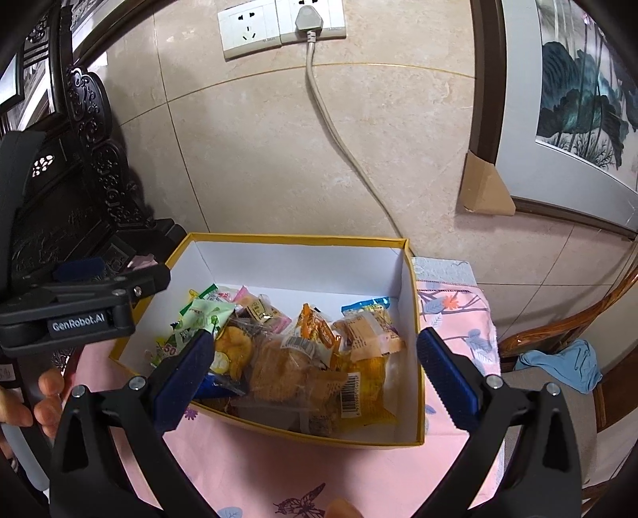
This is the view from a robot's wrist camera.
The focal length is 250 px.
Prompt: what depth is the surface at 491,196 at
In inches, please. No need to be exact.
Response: 11

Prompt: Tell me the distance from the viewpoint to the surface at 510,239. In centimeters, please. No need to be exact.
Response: 37

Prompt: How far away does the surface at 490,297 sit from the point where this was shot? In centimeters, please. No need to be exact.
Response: 48

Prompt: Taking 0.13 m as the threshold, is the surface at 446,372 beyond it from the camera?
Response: No.

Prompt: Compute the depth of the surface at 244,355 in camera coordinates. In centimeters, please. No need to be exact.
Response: 24

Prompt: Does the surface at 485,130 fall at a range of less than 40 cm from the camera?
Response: Yes.

